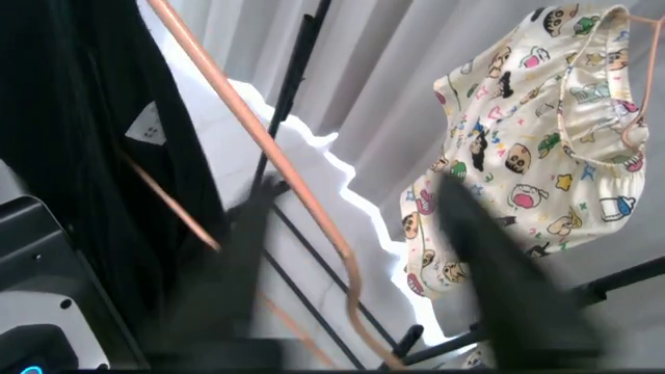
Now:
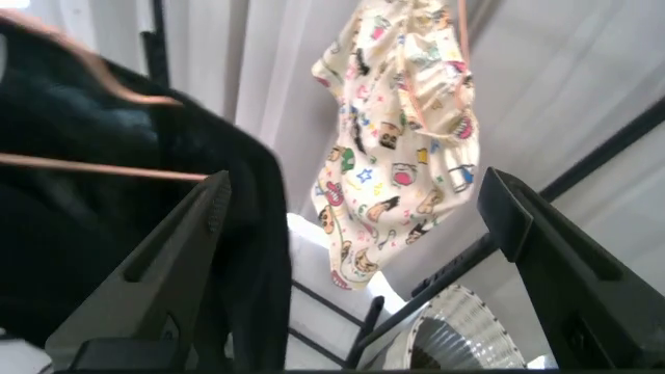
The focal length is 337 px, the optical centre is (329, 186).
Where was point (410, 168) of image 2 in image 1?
[537, 193]
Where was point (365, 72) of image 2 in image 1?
[506, 94]
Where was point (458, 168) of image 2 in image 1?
[614, 199]
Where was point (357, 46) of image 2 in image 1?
[504, 69]
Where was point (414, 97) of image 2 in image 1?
[566, 125]
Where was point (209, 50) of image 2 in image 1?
[329, 47]
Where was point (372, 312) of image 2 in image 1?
[409, 338]
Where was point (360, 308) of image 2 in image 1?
[397, 330]
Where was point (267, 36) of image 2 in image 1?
[391, 46]
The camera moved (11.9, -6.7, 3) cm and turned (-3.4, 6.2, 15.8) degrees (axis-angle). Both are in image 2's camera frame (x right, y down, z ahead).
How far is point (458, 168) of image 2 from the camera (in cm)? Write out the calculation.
Match in image 1: (614, 199)
Lens distortion: small
Without the rotation = (614, 199) rotated by (3.4, -6.2, -15.8) degrees = (549, 111)
Shift in x = 549 - 458 = 91 px
Pixels from centre = 549 - 329 = 220 px
Depth = (focal length * move right - pixels from centre * move ahead) / shift = (337 * 11.9 - 220 * 3) / 91 = (4010.3 - 660) / 91 = 3350.3 / 91 = 36.8 cm
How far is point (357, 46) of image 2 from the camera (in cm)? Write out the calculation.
Match in image 1: (504, 69)
Lens distortion: small
Without the rotation = (504, 69) rotated by (3.4, -6.2, -15.8) degrees = (425, 14)
Shift in x = 425 - 357 = 68 px
Pixels from centre = 425 - 329 = 96 px
Depth = (focal length * move right - pixels from centre * move ahead) / shift = (337 * 11.9 - 96 * 3) / 68 = (4010.3 - 288) / 68 = 3722.3 / 68 = 54.7 cm
